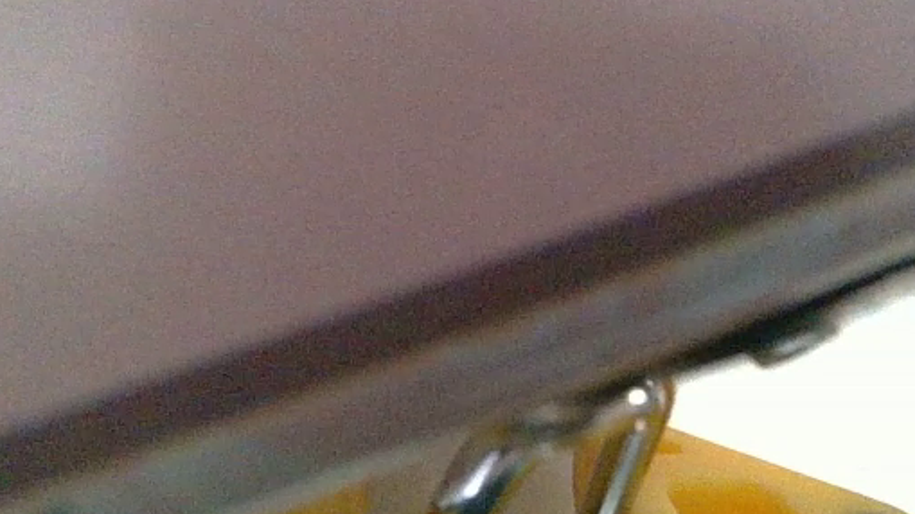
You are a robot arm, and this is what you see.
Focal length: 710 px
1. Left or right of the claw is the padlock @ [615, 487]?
right
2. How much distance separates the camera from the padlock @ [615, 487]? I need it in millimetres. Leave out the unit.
70
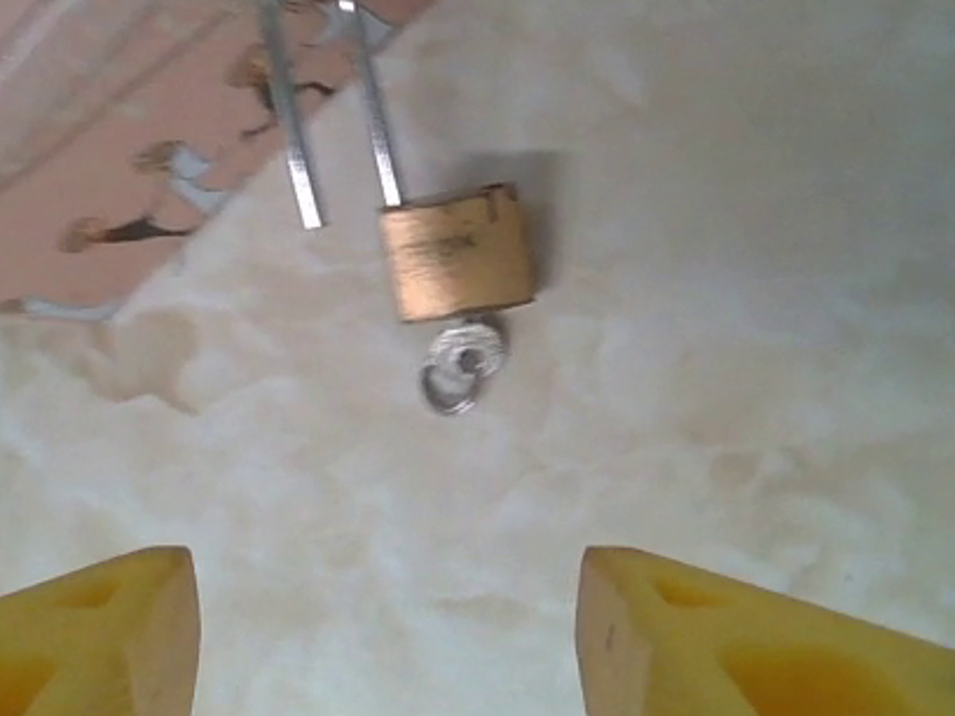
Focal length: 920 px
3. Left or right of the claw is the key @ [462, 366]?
right
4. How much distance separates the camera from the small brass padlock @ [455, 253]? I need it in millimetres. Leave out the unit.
194
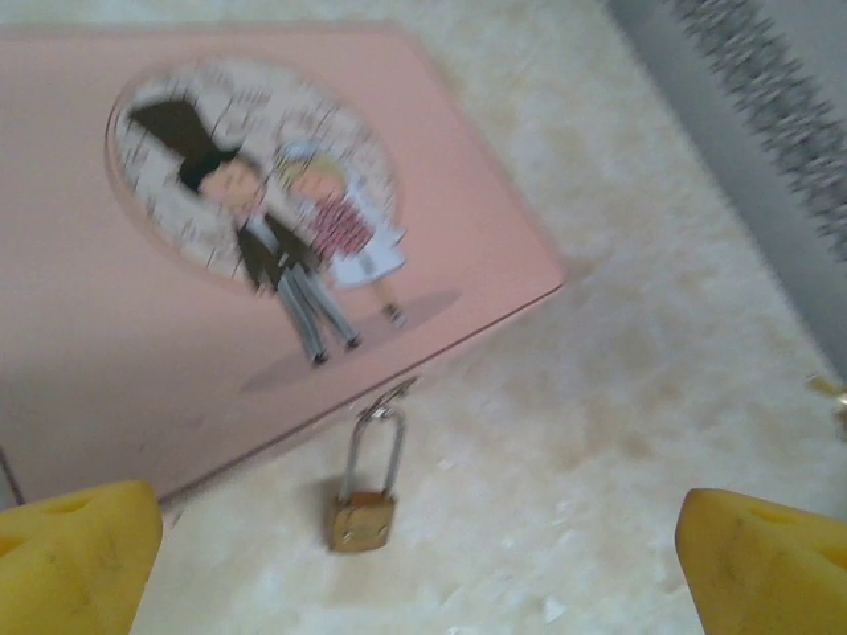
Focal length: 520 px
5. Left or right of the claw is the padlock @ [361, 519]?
left
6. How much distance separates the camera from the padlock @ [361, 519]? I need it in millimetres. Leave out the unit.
233
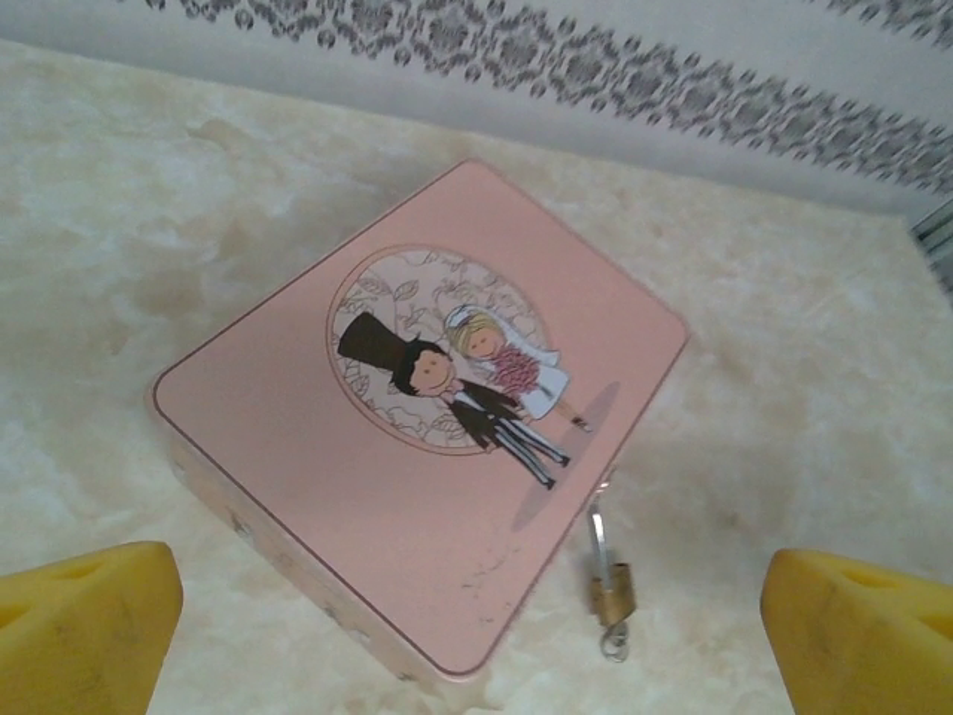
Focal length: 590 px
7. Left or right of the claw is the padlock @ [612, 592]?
right
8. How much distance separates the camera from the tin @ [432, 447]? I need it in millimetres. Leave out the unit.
262
